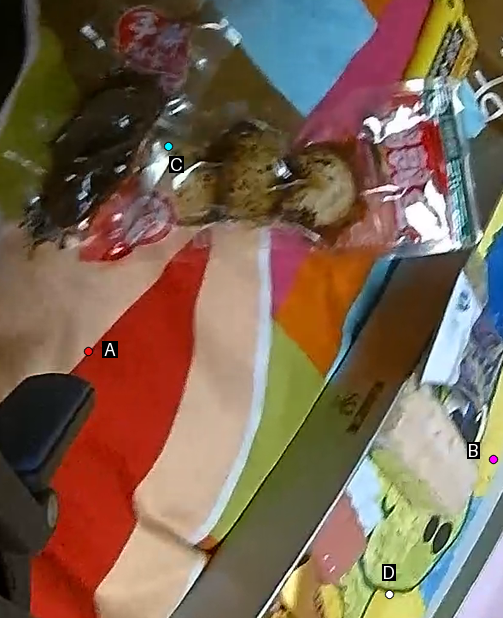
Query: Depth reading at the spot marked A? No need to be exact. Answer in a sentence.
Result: The camera is 21cm from the spot marked A.
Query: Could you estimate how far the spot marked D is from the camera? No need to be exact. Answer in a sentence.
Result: That's 38cm.
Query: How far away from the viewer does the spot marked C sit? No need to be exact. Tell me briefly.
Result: About 20cm.
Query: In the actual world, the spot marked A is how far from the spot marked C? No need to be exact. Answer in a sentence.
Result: That's roughly 7cm.
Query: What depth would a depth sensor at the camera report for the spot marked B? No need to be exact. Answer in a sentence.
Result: That's 44cm.
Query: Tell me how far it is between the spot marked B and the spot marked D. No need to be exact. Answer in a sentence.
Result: My estimate is 13cm.
